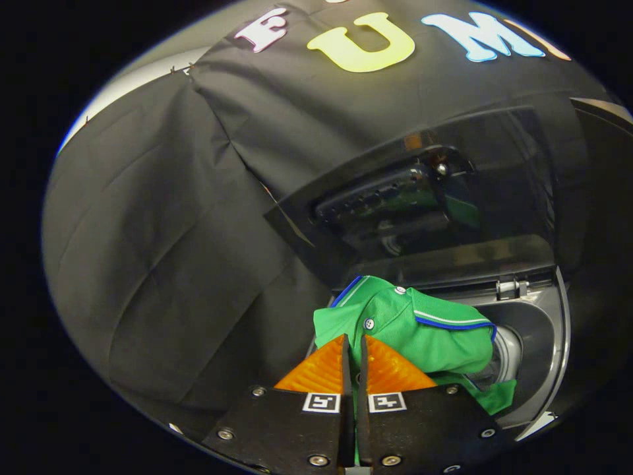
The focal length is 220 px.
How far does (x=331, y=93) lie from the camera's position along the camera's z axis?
0.523 m

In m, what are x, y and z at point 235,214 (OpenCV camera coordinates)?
(-0.276, -0.088, 0.694)

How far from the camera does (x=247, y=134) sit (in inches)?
25.99

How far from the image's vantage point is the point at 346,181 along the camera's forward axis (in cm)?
21.2

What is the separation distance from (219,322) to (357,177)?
0.718 metres

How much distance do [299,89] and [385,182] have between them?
618 millimetres

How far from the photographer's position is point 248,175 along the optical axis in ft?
2.335

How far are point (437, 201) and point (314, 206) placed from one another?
13.9 centimetres

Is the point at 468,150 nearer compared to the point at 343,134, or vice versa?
the point at 468,150

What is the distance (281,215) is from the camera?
29.2cm

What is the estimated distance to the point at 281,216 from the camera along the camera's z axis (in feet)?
0.966

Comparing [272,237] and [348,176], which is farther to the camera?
[272,237]

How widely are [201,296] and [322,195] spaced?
2.058ft

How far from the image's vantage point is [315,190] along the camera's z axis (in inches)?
9.41

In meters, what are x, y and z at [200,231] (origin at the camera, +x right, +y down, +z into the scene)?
(-0.393, -0.027, 0.649)

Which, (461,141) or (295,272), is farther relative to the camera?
(295,272)

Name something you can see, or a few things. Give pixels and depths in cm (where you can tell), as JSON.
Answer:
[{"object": "washing machine", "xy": [541, 343]}, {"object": "raised lid", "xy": [432, 198], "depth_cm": 18.0}, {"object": "green shirt", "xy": [419, 326]}]

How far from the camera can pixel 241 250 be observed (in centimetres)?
69.8
